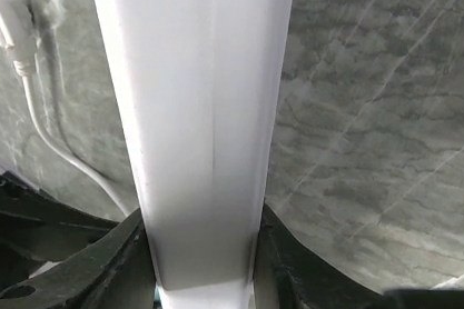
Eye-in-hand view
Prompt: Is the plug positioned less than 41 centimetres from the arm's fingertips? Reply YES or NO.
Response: YES.

